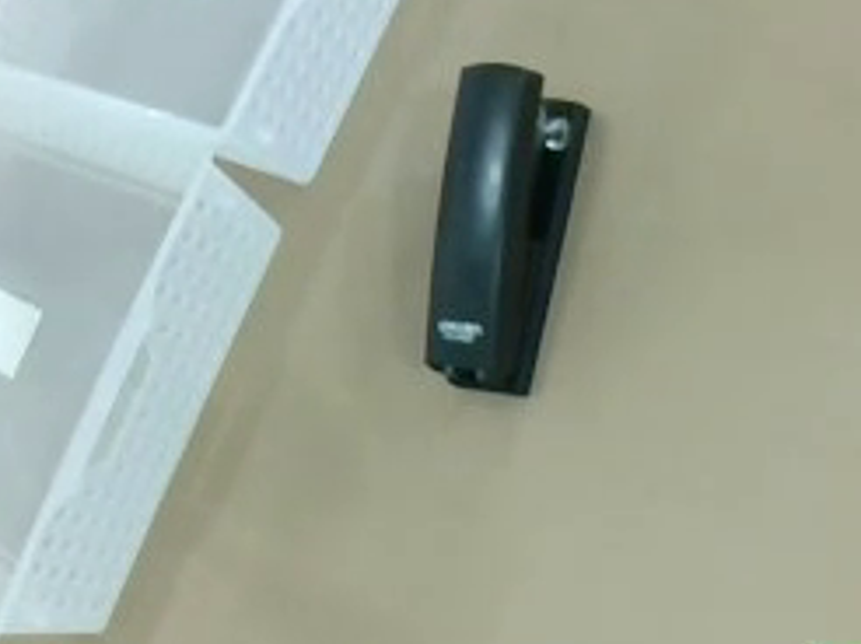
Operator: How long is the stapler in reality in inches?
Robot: I make the stapler about 4.5 inches.
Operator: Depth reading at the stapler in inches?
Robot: The camera is 17.6 inches from the stapler.
